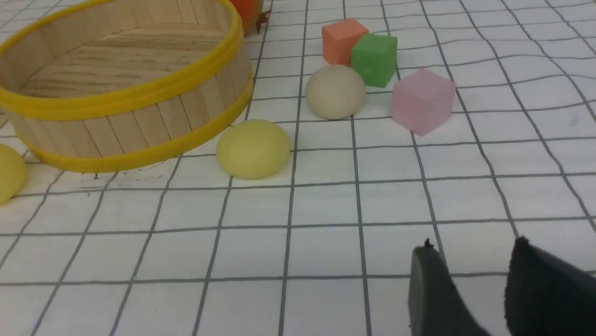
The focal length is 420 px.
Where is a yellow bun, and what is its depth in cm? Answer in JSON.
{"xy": [253, 148], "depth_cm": 31.6}
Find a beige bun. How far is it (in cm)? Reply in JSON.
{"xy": [335, 91], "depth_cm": 36.2}
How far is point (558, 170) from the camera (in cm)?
30.4
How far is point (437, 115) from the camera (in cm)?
34.5
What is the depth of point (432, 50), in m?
0.450
